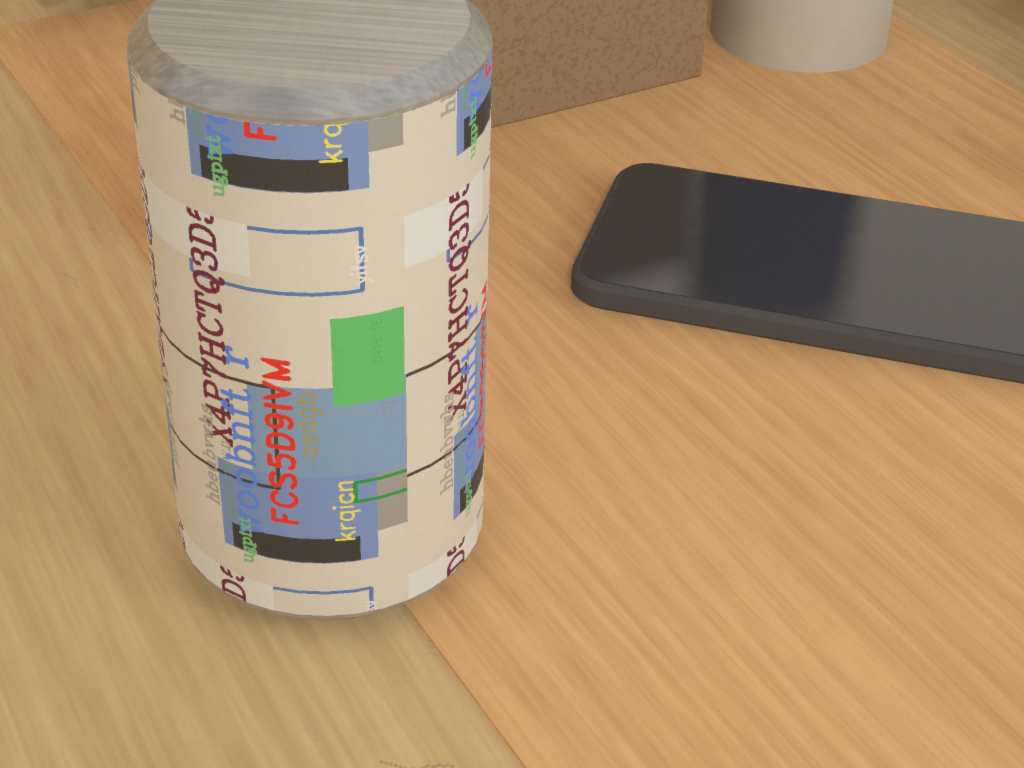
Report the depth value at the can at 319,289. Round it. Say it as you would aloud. thirty-two centimetres
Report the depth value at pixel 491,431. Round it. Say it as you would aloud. forty-three centimetres
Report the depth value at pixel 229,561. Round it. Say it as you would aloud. thirty-six centimetres
